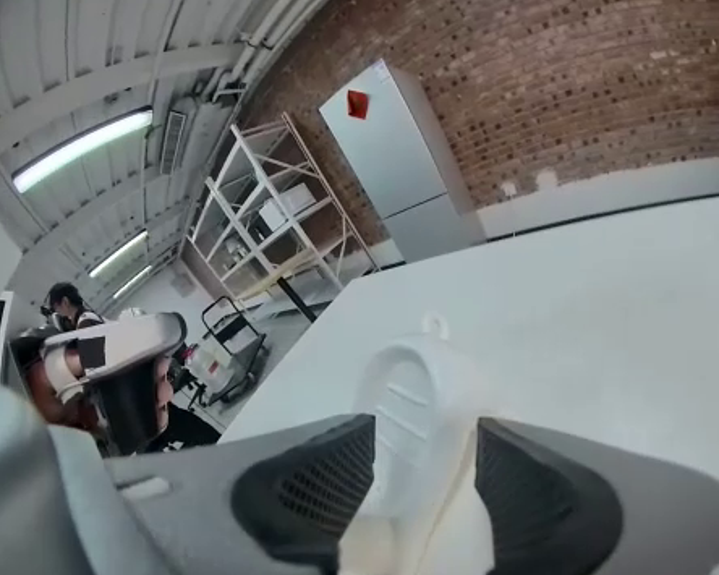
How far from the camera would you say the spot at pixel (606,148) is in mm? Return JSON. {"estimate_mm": 934}
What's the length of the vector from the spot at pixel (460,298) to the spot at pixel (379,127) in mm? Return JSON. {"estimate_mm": 1361}
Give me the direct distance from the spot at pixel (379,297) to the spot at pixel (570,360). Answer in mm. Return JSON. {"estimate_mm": 323}
